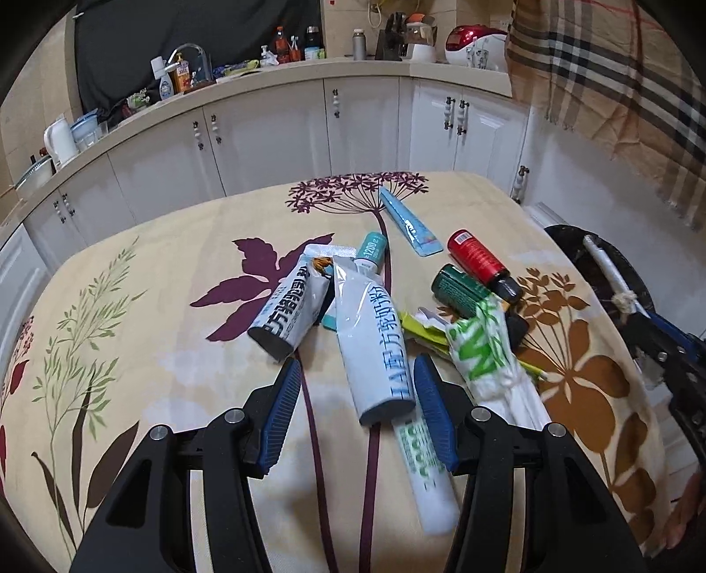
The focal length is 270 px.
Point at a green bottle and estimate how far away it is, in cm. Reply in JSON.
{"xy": [455, 291], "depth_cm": 16.4}
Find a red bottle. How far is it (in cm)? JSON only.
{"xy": [479, 260], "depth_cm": 18.2}
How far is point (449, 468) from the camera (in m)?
0.064
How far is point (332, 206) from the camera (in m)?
0.273
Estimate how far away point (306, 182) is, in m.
0.313
